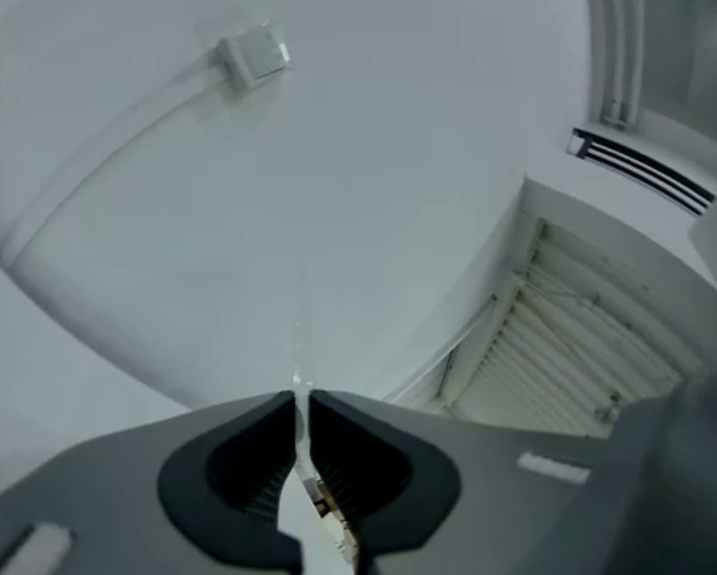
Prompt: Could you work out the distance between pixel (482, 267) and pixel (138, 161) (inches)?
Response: Straight line: 62.7 in.

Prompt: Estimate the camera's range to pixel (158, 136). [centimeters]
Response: That's 23.3 cm.

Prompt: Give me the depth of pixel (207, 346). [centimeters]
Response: 49.1 cm.

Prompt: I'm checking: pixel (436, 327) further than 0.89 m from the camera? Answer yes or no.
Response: Yes.

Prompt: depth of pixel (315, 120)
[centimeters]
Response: Looks like 37.6 cm.

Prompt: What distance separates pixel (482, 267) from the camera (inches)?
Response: Estimated at 55.5 in.

